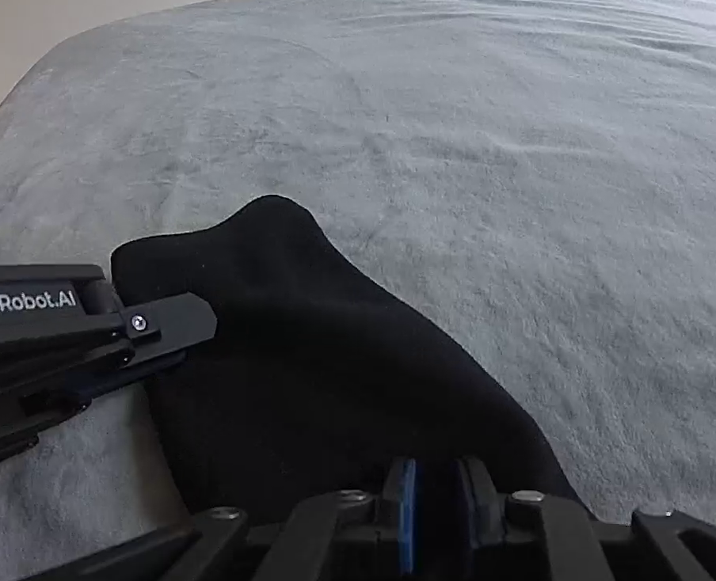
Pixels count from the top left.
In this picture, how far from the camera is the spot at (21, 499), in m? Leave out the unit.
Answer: 0.166
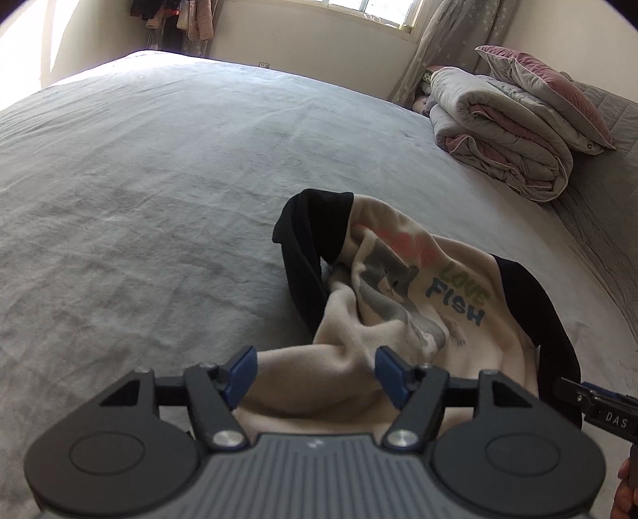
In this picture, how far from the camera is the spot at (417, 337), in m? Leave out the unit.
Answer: 0.199
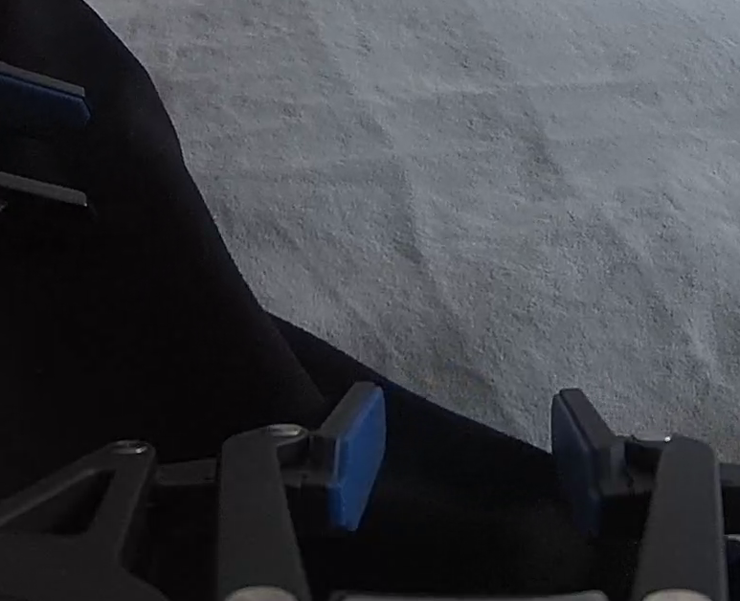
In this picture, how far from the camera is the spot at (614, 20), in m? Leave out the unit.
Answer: 0.276
